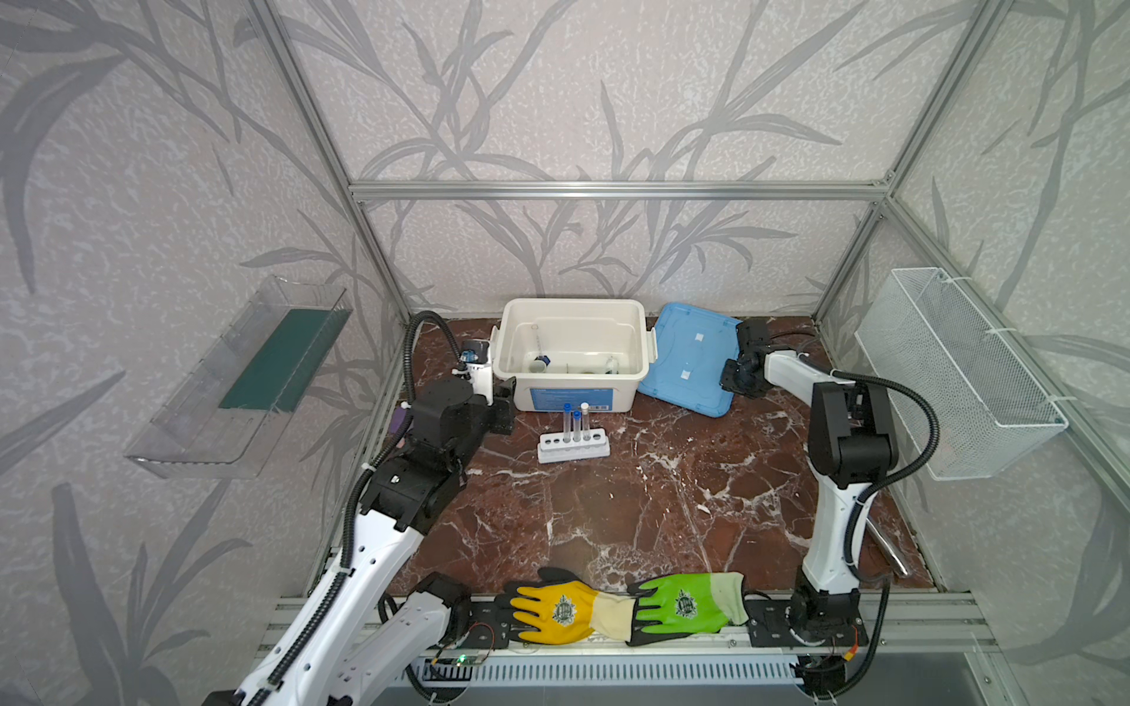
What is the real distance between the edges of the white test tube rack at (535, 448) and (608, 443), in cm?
15.9
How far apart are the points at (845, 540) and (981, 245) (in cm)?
59.1
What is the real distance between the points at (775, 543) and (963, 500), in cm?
34.8
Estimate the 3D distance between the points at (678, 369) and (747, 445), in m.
0.255
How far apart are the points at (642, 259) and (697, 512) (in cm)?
64.0
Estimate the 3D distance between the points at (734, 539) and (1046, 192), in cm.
76.7
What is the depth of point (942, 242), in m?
0.854
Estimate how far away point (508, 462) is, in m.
0.963
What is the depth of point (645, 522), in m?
0.875
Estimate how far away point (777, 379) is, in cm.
75.6
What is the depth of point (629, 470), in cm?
94.7
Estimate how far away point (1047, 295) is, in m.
0.661
